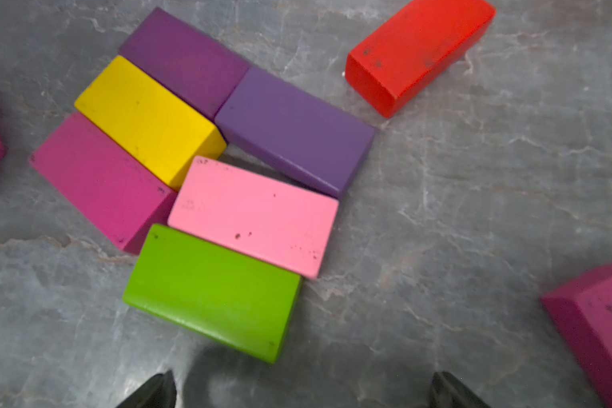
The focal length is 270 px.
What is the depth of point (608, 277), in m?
0.090
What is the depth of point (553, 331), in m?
0.099
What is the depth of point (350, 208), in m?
0.114
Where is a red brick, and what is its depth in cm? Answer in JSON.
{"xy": [416, 48], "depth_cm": 11.2}
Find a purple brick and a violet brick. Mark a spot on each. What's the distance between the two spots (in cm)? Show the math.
Purple brick: pixel (183, 57), depth: about 12.0 cm
Violet brick: pixel (292, 127), depth: about 10.8 cm
Offset across the image: about 5.9 cm
Depth offset = 12.0 - 10.8 = 1.2 cm
Total distance = sqrt(offset across the image^2 + depth offset^2) = sqrt(5.9^2 + 1.2^2) = 6.0 cm
